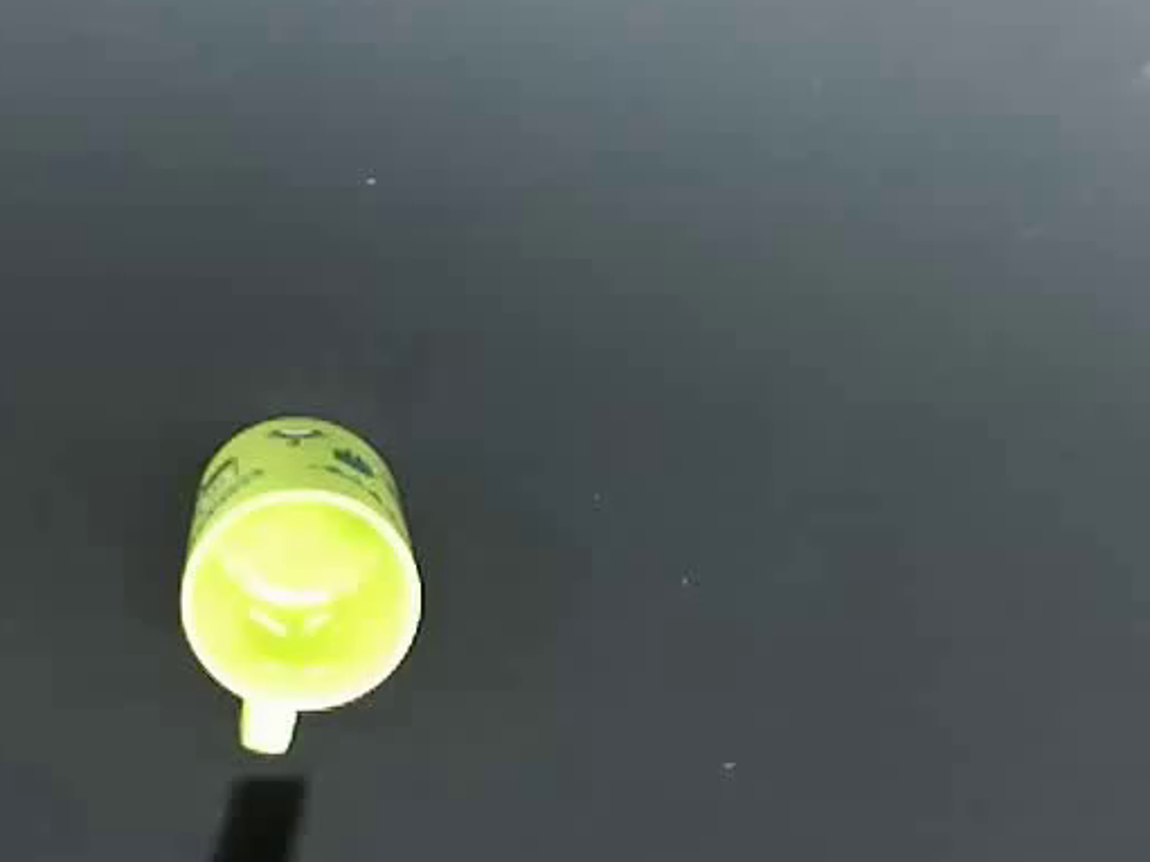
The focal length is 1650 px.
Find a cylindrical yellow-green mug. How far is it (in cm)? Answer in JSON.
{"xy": [302, 566], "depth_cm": 63.9}
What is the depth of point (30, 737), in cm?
71.6
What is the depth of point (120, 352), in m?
0.647
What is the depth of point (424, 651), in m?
0.718
